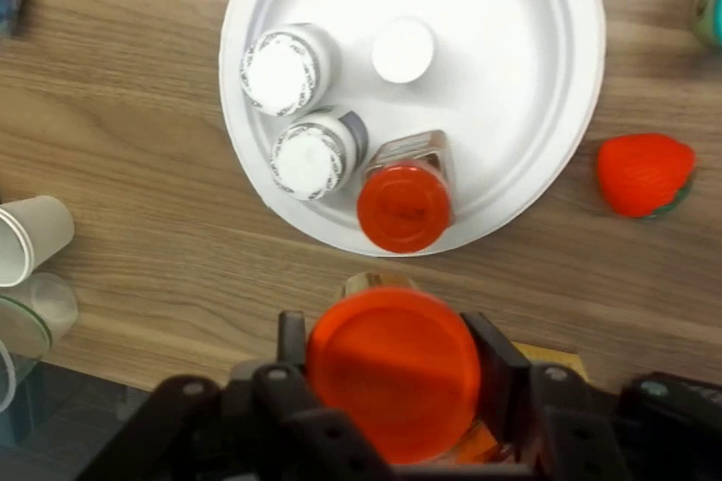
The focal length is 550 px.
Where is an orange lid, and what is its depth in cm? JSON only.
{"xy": [391, 365], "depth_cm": 15.3}
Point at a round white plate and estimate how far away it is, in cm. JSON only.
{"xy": [505, 92], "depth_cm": 32.3}
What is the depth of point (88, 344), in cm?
49.4
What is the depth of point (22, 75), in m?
0.409
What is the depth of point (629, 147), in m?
0.290
